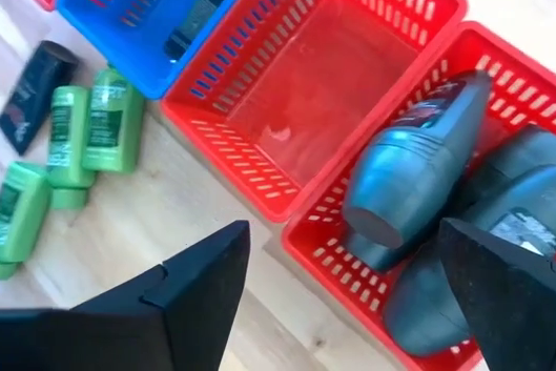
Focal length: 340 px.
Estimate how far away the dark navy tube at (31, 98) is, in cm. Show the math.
Physical size ~ 9.9 cm
Endpoints: (6, 139), (64, 47)
Size in the image = sqrt((64 - 6)**2 + (139 - 47)**2) = 109 px
Distance = focal length * physical size / size in the image = 340 * 9.9 / 109 = 30.9 cm
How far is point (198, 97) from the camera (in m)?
0.228
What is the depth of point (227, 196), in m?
0.260
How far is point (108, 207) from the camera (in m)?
0.284
